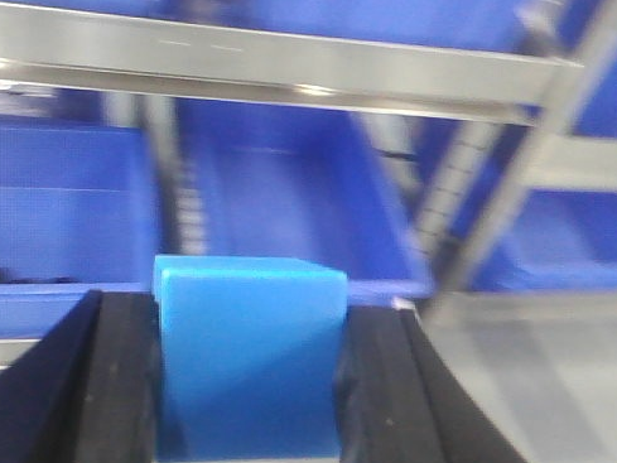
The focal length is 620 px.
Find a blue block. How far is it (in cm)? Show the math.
Pixel: (249, 339)
Edges: (250, 258), (255, 458)
Size in pixels = √((255 - 250)² + (458 - 258)²) = 200 px
True size ≈ 3.7 cm
Distance = focal length × true size / size in pixels = 620 × 3.7 / 200 = 11.5 cm
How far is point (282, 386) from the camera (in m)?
0.115
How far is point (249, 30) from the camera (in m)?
0.694
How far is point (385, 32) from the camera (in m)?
0.727
